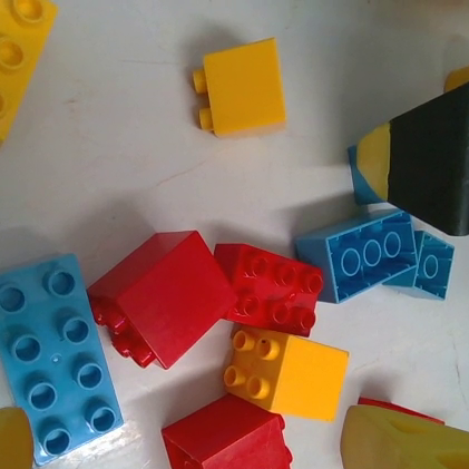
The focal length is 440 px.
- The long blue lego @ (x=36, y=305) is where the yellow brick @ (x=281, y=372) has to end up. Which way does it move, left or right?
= left
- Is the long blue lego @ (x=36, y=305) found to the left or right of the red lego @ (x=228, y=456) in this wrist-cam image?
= left
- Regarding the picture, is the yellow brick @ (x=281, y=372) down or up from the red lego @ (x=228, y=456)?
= up
